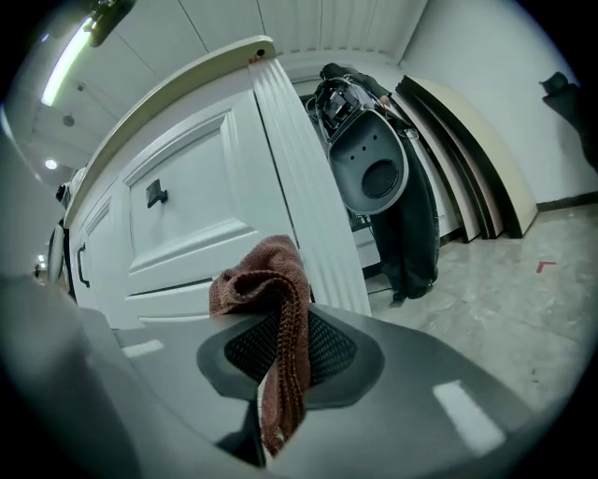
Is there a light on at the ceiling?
Yes, a bright light is on at the ceiling.
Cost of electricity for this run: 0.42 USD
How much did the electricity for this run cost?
The electricity for this run cost 0.42 USD.
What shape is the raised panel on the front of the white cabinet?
The raised panel is rectangular, though the lens makes it look skewed.
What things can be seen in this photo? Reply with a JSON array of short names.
["white cabinet", "cloth", "gripper", "dark clothing-like fabric", "grey rounded device", "leaning panels", "floor", "wall", "ceiling light"]
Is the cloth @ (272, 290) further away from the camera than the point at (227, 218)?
no
